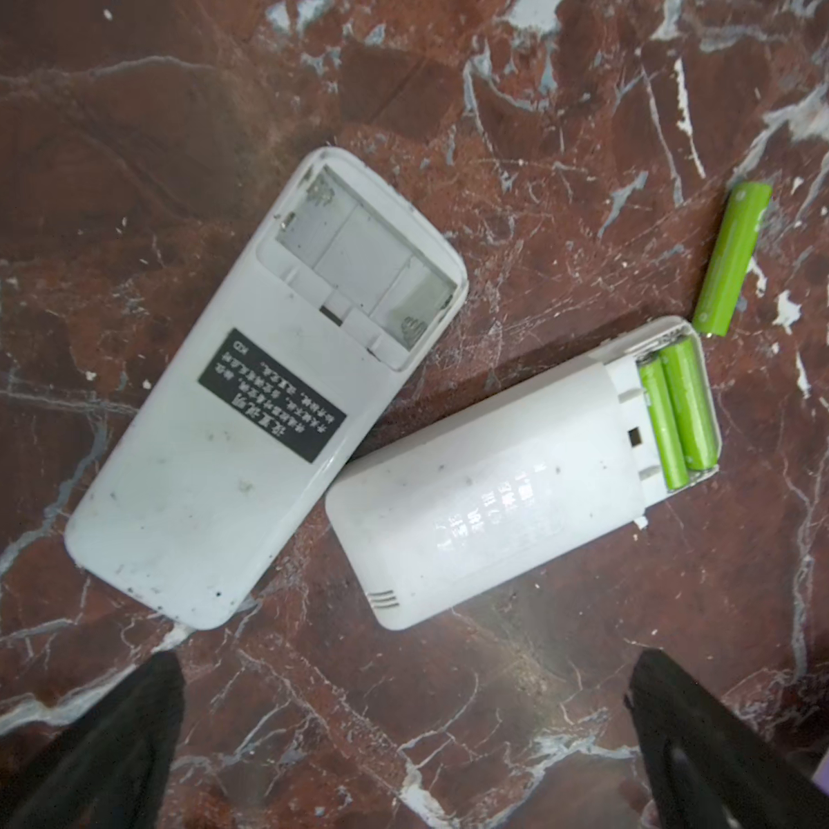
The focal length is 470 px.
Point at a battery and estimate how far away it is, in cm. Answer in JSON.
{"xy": [689, 395], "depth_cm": 14.8}
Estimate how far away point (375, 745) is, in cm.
18.2
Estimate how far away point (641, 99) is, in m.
0.14
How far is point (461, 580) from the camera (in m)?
0.15
